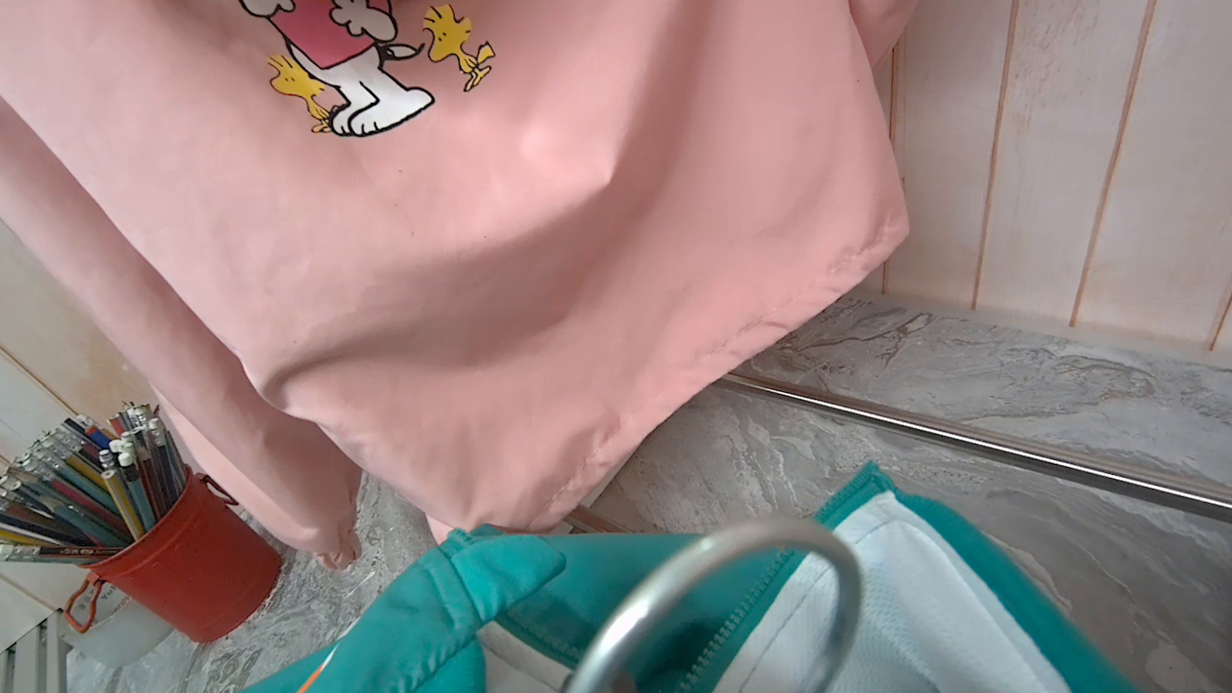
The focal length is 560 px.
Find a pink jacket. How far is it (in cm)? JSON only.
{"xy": [431, 223], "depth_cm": 24.2}
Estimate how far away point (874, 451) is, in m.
0.39
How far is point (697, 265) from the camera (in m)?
0.32
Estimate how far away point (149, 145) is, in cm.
21.0
